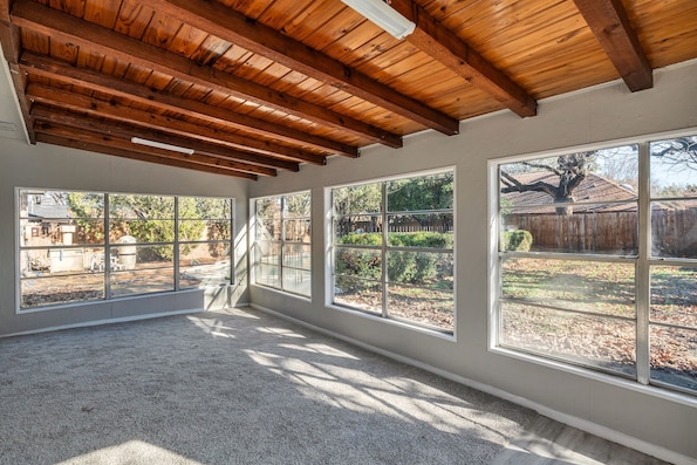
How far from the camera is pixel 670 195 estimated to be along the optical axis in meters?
2.53

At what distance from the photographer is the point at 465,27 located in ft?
6.72

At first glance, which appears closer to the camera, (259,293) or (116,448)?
(116,448)

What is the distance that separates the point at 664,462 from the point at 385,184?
3.40 meters

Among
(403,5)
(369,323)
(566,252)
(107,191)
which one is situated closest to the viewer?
(403,5)

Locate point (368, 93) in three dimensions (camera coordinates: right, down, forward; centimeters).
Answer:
(15, -106, 270)

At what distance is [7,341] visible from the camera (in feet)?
15.6

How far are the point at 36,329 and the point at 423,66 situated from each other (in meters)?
6.33

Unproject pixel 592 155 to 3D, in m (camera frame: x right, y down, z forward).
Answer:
(1.94, -0.62, 2.88)

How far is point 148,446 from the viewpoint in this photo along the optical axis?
2.54m

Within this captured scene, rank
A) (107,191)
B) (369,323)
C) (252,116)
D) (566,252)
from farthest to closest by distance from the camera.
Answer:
(107,191) → (369,323) → (252,116) → (566,252)

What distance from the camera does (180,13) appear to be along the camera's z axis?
1.80 m

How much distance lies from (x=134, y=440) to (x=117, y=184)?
14.6 feet

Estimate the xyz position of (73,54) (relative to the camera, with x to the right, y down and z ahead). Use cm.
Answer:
(-200, -130, 255)

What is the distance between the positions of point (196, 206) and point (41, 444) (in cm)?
460

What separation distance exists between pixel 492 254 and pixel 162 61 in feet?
10.3

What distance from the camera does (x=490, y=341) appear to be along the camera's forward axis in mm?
3393

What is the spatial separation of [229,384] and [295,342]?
1426 millimetres

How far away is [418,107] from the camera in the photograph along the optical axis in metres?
3.17

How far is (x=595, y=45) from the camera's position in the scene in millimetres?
2188

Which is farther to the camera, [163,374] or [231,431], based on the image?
[163,374]

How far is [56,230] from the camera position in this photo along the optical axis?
5.34m

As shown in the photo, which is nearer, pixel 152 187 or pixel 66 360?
pixel 66 360
